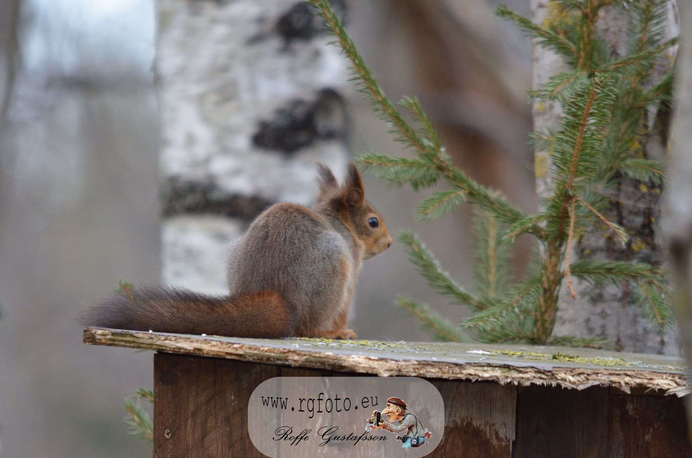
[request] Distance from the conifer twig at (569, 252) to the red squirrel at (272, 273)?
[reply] 26.2 cm.
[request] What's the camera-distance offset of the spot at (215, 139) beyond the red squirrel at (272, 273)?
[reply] 25.4 cm.
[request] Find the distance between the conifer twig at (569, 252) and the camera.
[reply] 84.2 cm.
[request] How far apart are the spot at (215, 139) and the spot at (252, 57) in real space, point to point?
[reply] 10.6 cm.
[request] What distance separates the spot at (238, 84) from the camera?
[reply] 117.9 cm.
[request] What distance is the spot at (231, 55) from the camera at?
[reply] 118.2 cm.
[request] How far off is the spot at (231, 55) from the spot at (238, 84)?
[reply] 3.6 cm.
